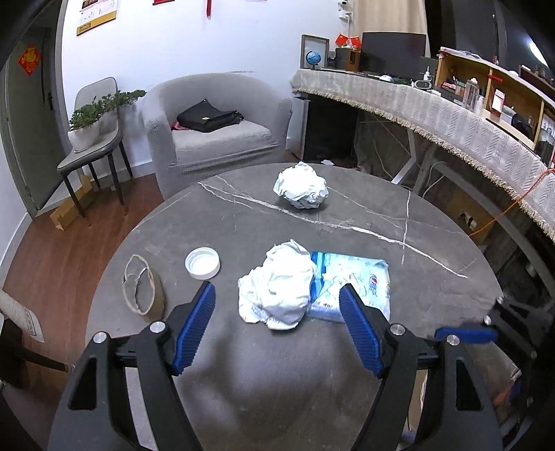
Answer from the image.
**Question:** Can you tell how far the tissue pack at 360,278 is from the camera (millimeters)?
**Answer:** Depth: 159 millimeters.

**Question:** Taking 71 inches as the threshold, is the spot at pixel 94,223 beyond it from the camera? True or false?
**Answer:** False

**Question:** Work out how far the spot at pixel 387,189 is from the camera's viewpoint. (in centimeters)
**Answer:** Depth: 30.7 centimeters.

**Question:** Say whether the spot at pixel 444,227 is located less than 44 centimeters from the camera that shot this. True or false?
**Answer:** True

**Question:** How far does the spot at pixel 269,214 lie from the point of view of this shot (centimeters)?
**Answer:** Roughly 24.3 centimeters.

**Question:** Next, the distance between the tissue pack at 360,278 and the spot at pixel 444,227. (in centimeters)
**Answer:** Around 20.6 centimeters.

